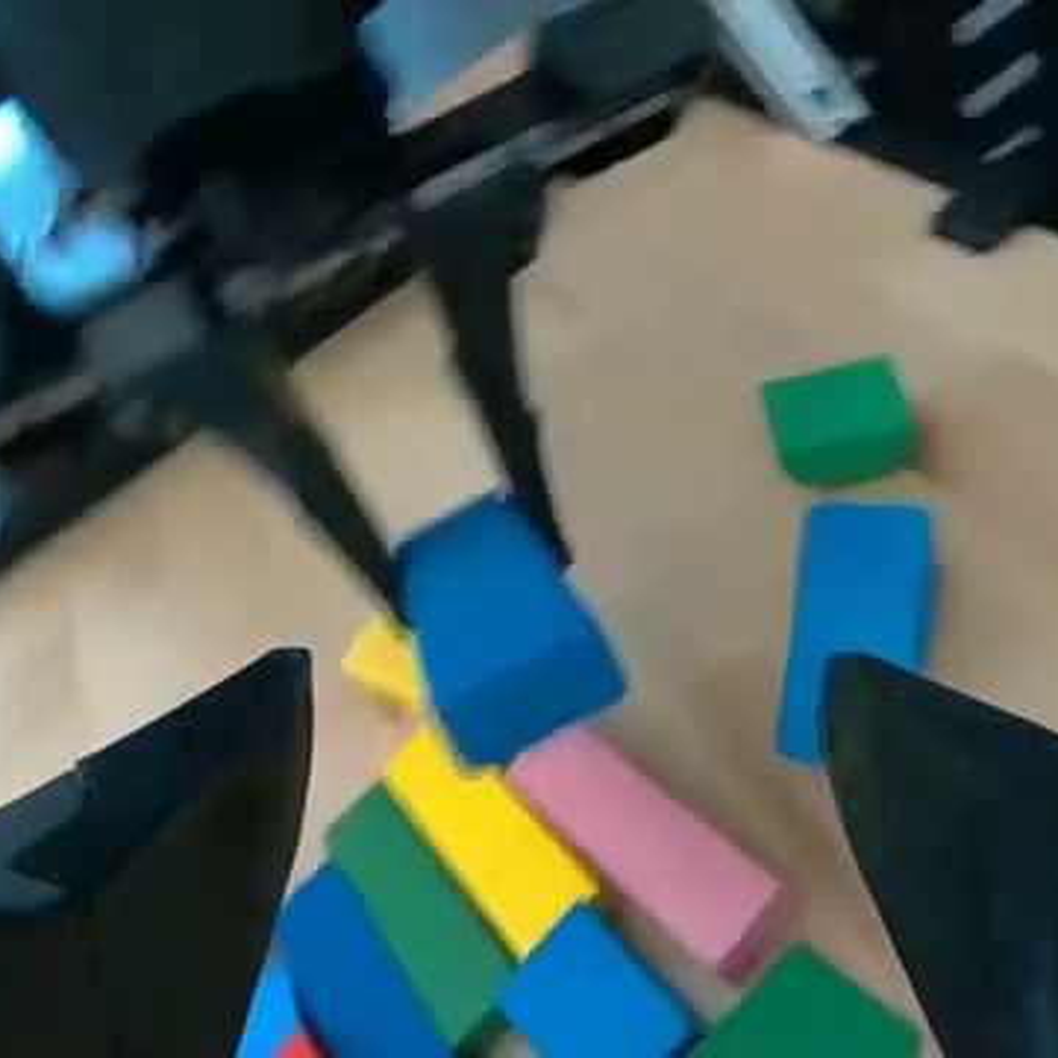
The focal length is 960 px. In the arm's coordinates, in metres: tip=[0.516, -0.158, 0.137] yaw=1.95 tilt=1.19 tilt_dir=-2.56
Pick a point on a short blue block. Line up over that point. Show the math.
Short blue block: at (368, 1018)
Going straight down, the gripper lands at: (824, 1027)
Offset right in the picture ≈ -0.102 m
Offset up in the picture ≈ 0.016 m
Picture right, in the arm's axes = (cos(yaw), sin(yaw)) = (cos(1.95), sin(1.95)) = (-0.370, 0.929)
Picture up, in the arm's axes = (-sin(yaw), cos(yaw)) = (-0.929, -0.370)
Move = offset right × picture right + offset up × picture up = -0.102 × (-0.370, 0.929) + 0.016 × (-0.929, -0.370) = (0.023, -0.101) m
New position = tip + move = (0.516, -0.158) + (0.023, -0.101) = (0.539, -0.259) m
Length of the move = √(0.023² + (-0.101)²) = 0.104 m
Already lined up (within 0.02 m)? 0.104 ≥ 0.02, so no
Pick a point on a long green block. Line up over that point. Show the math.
Long green block: at (454, 956)
Going straight down, the gripper lands at: (824, 1027)
Offset right in the picture ≈ -0.079 m
Offset up in the picture ≈ 0.026 m
Picture right, in the arm's axes = (cos(yaw), sin(yaw)) = (cos(1.95), sin(1.95)) = (-0.370, 0.929)
Picture up, in the arm's axes = (-sin(yaw), cos(yaw)) = (-0.929, -0.370)
Move = offset right × picture right + offset up × picture up = -0.079 × (-0.370, 0.929) + 0.026 × (-0.929, -0.370) = (0.005, -0.083) m
New position = tip + move = (0.516, -0.158) + (0.005, -0.083) = (0.521, -0.241) m
Length of the move = √(0.005² + (-0.083)²) = 0.083 m
Already lined up (within 0.02 m)? 0.083 ≥ 0.02, so no
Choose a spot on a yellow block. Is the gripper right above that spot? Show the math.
Yellow block: at (524, 880)
Going straight down, the gripper lands at: (824, 1027)
Offset right in the picture ≈ -0.059 m
Offset up in the picture ≈ 0.040 m
Picture right, in the arm's axes = (cos(yaw), sin(yaw)) = (cos(1.95), sin(1.95)) = (-0.370, 0.929)
Picture up, in the arm's axes = (-sin(yaw), cos(yaw)) = (-0.929, -0.370)
Move = offset right × picture right + offset up × picture up = -0.059 × (-0.370, 0.929) + 0.040 × (-0.929, -0.370) = (-0.015, -0.070) m
New position = tip + move = (0.516, -0.158) + (-0.015, -0.070) = (0.501, -0.228) m
Length of the move = √((-0.015)² + (-0.070)²) = 0.072 m
Lined up (within 0.02 m)? 0.072 ≥ 0.02, so no
